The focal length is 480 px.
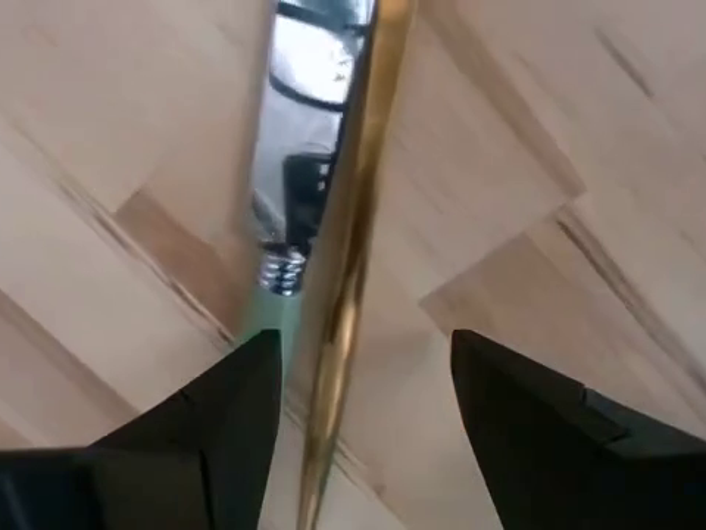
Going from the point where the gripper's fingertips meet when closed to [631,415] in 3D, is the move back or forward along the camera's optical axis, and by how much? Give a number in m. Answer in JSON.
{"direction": "back", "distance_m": 0.041}

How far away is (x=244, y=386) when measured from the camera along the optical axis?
74mm

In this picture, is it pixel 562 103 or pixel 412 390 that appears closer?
pixel 562 103

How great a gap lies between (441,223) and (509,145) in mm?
21

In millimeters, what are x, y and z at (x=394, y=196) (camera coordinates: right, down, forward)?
(9, -15, 107)

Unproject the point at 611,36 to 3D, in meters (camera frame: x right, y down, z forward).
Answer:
(0.047, -0.042, 0.089)

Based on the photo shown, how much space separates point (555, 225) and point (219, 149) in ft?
0.249

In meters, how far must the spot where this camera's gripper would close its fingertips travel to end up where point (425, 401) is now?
0.031

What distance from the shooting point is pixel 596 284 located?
0.111 meters

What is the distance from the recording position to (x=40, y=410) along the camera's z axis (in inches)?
5.76

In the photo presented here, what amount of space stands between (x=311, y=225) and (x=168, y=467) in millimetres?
68

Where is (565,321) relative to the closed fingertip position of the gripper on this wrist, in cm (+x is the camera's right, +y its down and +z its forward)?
(4.6, -0.5, 0.6)

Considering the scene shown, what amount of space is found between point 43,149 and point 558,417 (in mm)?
121

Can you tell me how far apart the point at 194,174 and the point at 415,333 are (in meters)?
0.066

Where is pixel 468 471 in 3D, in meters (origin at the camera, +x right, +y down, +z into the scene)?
(0.033, 0.060, 0.139)

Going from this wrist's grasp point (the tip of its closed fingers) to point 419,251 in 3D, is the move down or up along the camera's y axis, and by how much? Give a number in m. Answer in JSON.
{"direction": "up", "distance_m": 0.022}

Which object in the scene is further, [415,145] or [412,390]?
[412,390]

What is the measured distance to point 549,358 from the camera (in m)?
0.121

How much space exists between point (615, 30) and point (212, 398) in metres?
0.095

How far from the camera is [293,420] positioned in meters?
0.137

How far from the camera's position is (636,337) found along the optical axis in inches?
4.56

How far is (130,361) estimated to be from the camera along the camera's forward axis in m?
0.134

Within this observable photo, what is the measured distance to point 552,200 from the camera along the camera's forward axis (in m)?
0.103

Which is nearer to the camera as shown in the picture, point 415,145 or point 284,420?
point 415,145

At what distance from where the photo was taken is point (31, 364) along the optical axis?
0.139m
